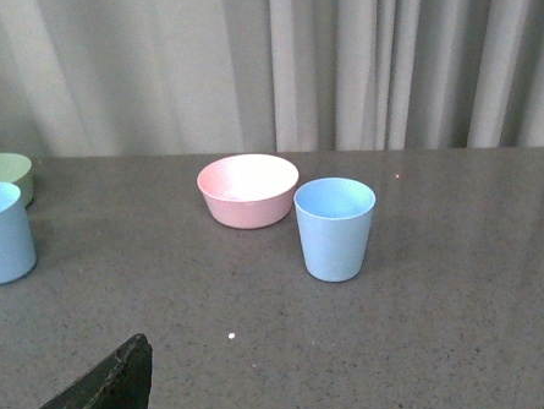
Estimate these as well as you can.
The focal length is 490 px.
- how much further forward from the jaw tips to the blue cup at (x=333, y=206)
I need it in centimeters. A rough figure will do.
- Approx. 37 cm.
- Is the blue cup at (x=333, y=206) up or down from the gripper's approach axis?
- Down.
